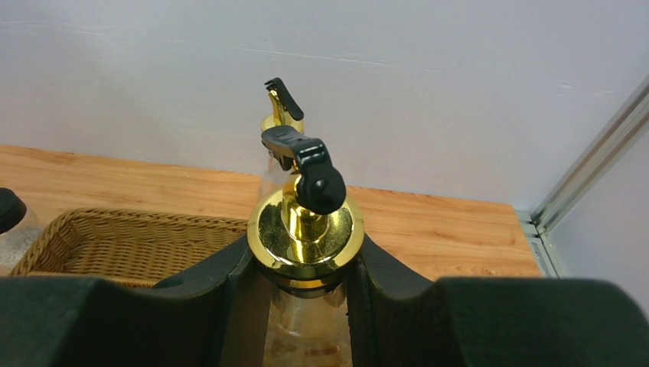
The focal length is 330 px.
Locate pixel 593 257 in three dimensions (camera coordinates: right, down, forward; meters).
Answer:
(0.421, 0.118, 0.504)

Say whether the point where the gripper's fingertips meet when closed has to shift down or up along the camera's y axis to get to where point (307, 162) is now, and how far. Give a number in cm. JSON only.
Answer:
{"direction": "up", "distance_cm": 2.4}

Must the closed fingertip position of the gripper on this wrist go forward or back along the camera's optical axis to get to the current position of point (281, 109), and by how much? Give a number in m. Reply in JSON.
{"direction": "forward", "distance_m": 0.106}

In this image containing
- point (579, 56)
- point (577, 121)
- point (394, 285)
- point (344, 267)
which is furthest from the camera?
point (577, 121)

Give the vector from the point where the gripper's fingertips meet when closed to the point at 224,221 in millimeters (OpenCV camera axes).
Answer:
(-129, 36, 308)

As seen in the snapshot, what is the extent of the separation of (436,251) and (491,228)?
0.121 meters

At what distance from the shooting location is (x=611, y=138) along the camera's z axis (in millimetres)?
471

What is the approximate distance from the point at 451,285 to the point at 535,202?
676mm

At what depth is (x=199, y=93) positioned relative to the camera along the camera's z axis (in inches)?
19.85

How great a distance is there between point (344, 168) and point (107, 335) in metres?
0.547

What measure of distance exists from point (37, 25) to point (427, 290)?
62.2cm

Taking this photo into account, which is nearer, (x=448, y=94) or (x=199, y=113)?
(x=448, y=94)

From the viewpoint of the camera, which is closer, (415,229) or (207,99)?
(207,99)

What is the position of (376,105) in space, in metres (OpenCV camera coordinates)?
(0.083, -0.114, 0.491)

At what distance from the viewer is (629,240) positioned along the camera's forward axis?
45.1 cm

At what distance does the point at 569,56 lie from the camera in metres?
0.418

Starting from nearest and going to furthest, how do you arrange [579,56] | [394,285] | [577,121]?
[394,285] → [579,56] → [577,121]

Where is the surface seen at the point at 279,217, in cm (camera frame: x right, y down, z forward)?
(-1.3, 1.1, 10.0)

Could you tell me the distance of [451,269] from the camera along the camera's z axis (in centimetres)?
49.7

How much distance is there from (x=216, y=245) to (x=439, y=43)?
1.351 feet

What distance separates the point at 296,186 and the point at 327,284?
0.116 ft

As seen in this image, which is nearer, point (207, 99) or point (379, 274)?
point (379, 274)

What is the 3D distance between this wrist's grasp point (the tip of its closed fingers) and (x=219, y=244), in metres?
0.364

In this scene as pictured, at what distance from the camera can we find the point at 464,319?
0.102 ft

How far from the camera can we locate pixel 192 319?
57 mm

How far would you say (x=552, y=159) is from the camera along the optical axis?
0.528 meters

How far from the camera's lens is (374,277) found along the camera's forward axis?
7.9 cm
